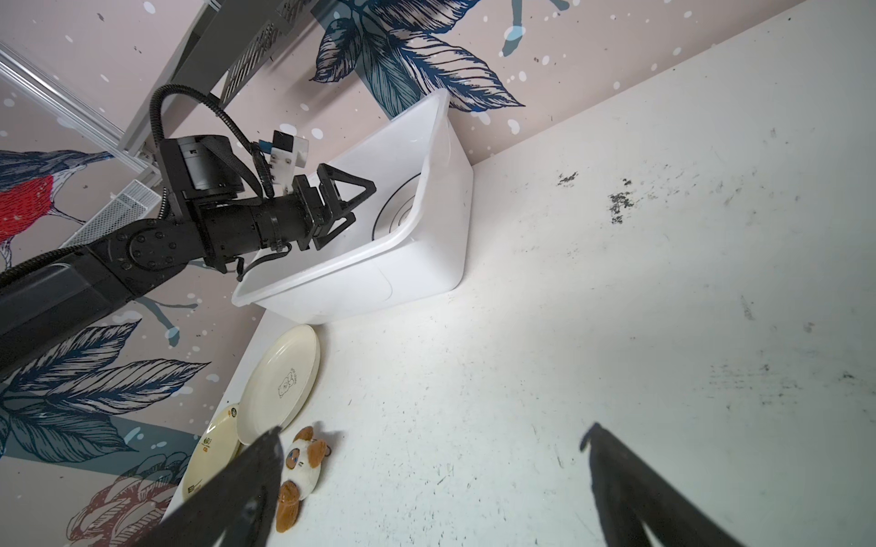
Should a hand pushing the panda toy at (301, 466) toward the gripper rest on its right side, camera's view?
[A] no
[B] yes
A
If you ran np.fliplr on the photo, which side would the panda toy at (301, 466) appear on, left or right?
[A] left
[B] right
B
